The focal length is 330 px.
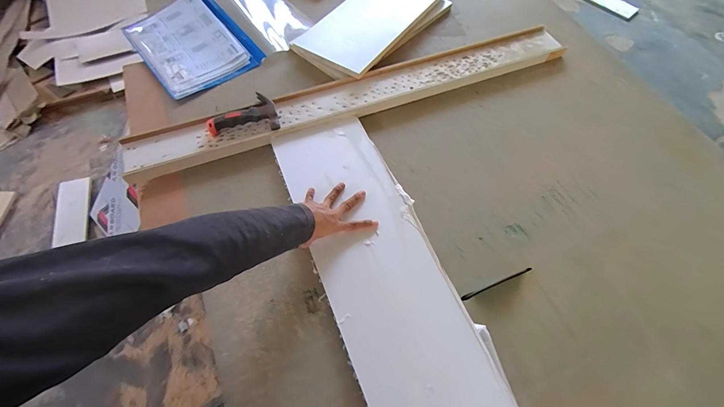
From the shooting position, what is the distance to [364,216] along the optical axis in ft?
2.221

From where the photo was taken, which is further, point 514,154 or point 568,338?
point 514,154

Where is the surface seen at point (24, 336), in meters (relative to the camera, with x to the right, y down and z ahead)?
(-0.223, 0.088, 0.219)

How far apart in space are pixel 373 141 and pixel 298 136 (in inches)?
6.86

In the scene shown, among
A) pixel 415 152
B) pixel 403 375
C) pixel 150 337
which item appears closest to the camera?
pixel 403 375

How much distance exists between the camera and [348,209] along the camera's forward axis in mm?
680

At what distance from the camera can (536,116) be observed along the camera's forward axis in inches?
33.24

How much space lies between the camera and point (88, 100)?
179.3 centimetres

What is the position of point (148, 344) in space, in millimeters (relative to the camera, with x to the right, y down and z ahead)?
(-824, 546, 1277)

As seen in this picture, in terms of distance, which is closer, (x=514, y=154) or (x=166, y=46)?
(x=514, y=154)

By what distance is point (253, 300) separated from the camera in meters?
0.609

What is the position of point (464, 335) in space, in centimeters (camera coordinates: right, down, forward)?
(17.1, 22.0, 55.2)

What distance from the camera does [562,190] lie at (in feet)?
2.372

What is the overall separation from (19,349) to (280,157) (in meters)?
0.576

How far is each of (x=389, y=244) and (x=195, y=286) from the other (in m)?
0.367

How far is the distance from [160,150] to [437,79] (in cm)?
69.2

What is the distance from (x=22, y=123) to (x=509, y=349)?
2.386 metres

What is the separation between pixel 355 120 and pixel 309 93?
0.143m

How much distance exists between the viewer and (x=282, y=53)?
35.47 inches

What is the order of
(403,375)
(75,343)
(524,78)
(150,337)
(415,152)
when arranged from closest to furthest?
(75,343) → (403,375) → (415,152) → (524,78) → (150,337)

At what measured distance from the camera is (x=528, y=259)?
0.656 m

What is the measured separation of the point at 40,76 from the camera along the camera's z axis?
71.48 inches
